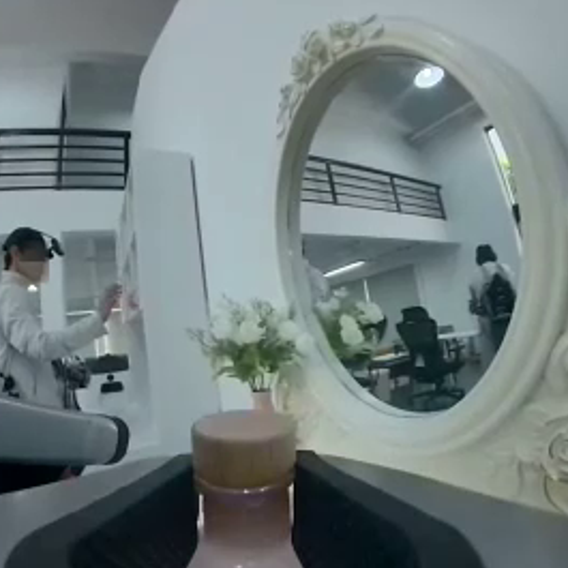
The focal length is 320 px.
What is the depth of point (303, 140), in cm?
62.4
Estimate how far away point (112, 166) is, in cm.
364.8
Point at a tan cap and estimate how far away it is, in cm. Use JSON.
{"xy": [245, 451], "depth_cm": 9.0}
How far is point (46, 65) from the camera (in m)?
3.34
